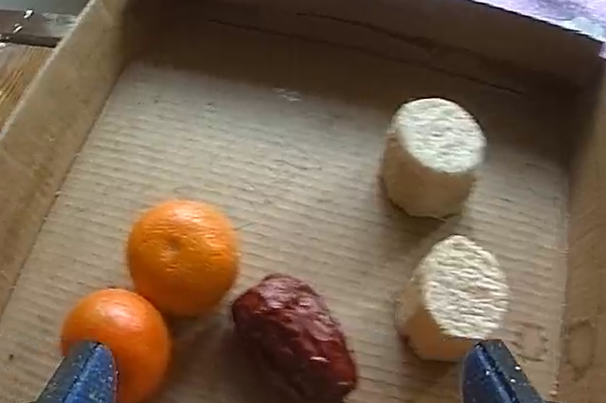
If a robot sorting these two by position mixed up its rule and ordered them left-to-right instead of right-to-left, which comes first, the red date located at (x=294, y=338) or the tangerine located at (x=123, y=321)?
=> the tangerine
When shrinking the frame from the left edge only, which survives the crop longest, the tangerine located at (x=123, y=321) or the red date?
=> the red date
